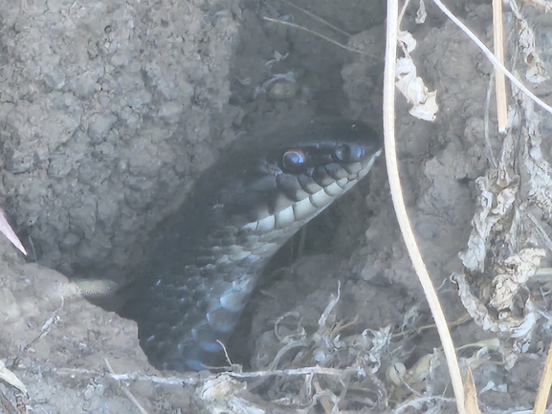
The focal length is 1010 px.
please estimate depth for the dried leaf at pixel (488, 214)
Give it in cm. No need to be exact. That's 18 cm.
